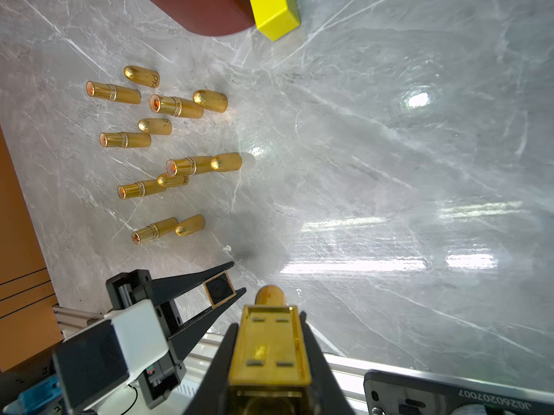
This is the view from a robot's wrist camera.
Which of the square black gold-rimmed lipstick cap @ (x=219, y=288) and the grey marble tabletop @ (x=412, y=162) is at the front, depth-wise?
grey marble tabletop
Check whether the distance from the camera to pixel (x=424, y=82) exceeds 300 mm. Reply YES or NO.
NO.
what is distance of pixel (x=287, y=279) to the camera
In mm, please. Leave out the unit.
270
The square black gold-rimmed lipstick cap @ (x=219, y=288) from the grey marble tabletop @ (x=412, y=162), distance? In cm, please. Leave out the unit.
19.9
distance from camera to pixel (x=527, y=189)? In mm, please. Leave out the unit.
165
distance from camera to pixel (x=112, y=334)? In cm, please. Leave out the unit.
12.0
